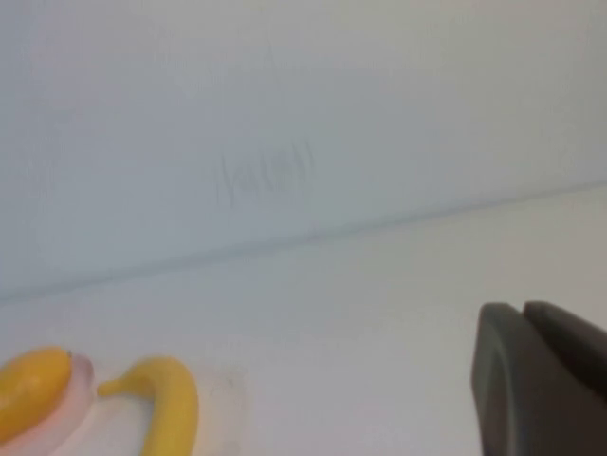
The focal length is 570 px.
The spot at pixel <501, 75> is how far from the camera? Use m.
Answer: ~0.626 m
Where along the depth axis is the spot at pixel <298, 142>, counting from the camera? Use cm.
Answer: ~63.9 cm
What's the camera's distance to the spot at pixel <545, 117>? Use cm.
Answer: ~65.1 cm
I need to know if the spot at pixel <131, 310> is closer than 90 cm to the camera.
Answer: yes
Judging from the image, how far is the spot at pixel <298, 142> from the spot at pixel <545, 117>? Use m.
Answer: ~0.279 m
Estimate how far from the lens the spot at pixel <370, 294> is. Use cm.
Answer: ~55.6 cm
